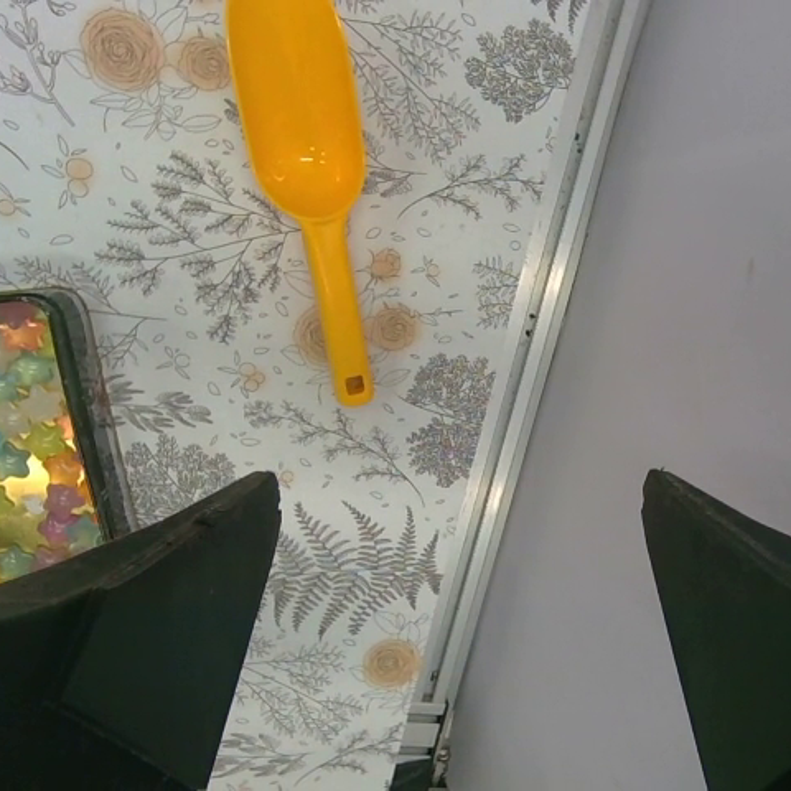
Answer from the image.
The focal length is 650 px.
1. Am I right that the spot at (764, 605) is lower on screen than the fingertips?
Yes.
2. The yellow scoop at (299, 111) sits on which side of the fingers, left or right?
Left.
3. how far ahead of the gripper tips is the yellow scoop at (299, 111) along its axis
Around 24.3 centimeters.
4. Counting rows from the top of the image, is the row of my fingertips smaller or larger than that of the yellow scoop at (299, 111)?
Larger.
